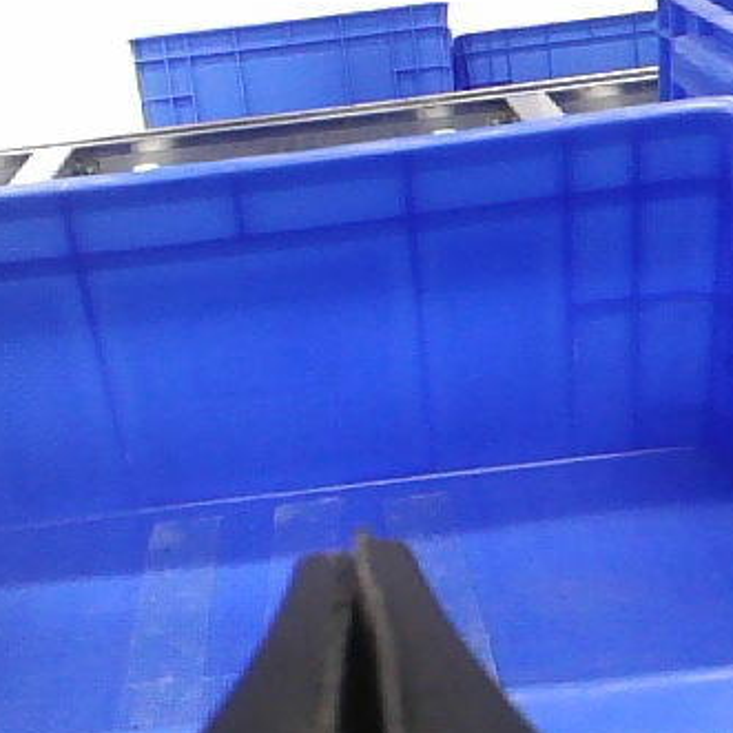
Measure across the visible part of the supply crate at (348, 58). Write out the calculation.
Physical span: about 39.3 cm
Opposite edges: (140, 84), (450, 46)
Span in the image = sqrt((450 - 140)^2 + (84 - 46)^2) = 312 px
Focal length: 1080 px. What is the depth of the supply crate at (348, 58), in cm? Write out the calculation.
Distance = focal length * physical span / span in the image = 1080 * 39.3 / 312 = 136.0 cm
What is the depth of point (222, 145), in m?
1.055
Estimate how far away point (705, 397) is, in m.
0.476
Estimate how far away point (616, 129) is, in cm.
43.0
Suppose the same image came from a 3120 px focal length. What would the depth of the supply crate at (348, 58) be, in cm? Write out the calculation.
Distance = focal length * physical span / span in the image = 3120 * 39.3 / 312 = 393.0 cm
